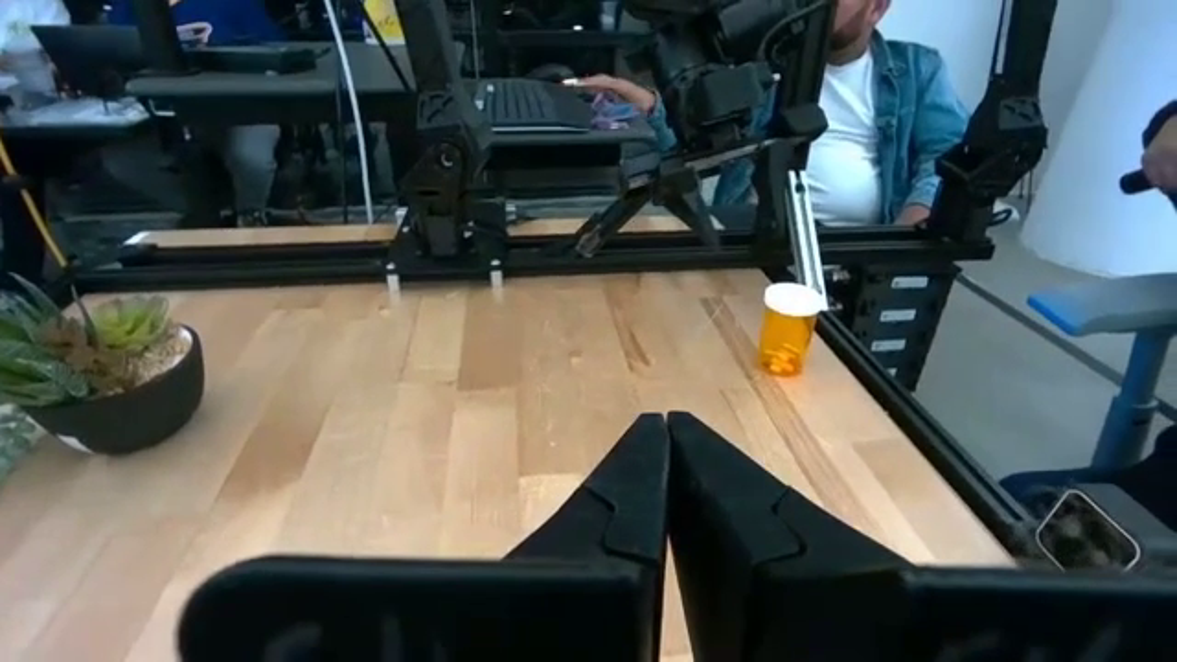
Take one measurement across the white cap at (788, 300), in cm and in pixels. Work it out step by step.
Real size ≈ 4.9 cm
Opposite edges: (764, 300), (826, 300)
Apparent size = 826 - 764 = 62 px
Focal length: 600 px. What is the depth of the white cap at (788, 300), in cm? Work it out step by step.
Depth = focal length × real size / apparent size = 600 × 4.9 / 62 = 47.4 cm
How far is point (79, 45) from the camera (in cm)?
162.9
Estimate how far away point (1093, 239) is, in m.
2.32
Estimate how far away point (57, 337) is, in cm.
33.9
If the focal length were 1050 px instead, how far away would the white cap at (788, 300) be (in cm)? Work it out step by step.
Depth = focal length × real size / apparent size = 1050 × 4.9 / 62 = 83.0 cm
